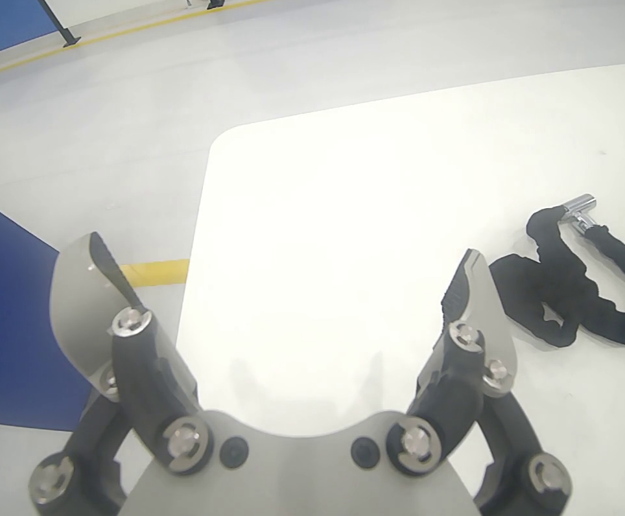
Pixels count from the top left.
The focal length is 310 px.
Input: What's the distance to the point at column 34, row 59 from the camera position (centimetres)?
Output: 248.1 cm
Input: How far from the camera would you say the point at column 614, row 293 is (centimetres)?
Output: 28.4 cm
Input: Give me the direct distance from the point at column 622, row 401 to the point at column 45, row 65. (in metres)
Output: 3.705 m
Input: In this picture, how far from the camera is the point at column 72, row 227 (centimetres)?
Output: 131.0 cm
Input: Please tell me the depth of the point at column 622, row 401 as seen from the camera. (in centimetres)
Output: 24.0 cm
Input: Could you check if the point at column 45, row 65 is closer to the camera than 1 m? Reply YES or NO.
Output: NO
